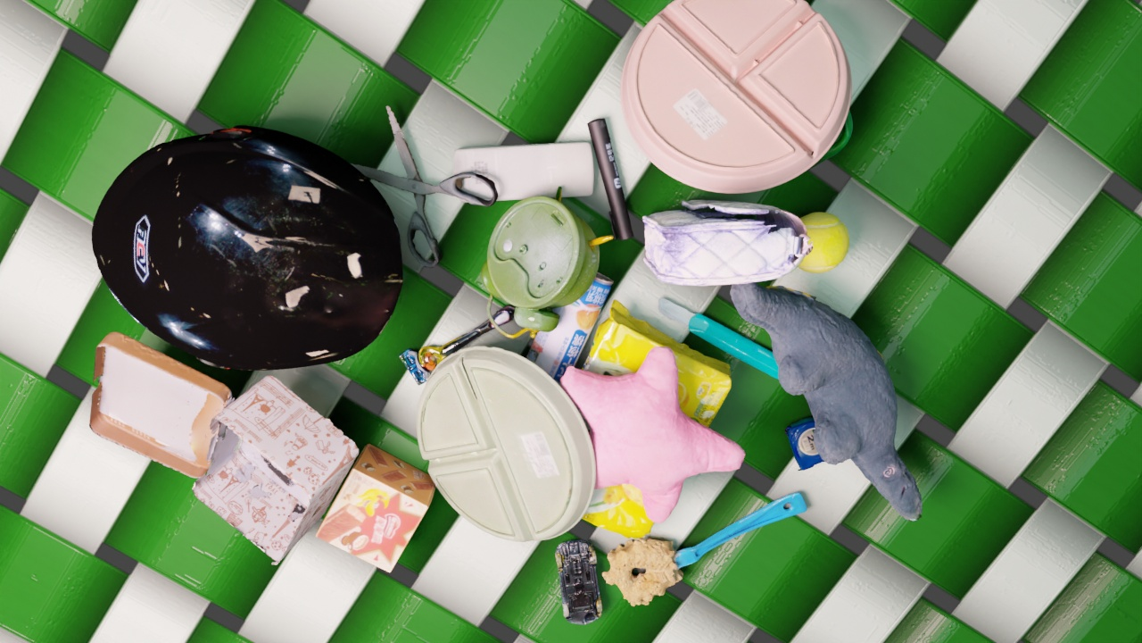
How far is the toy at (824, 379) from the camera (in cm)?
88.4
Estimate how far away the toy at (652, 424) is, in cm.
85.0
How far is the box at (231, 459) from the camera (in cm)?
86.2
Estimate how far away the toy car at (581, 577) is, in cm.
97.9
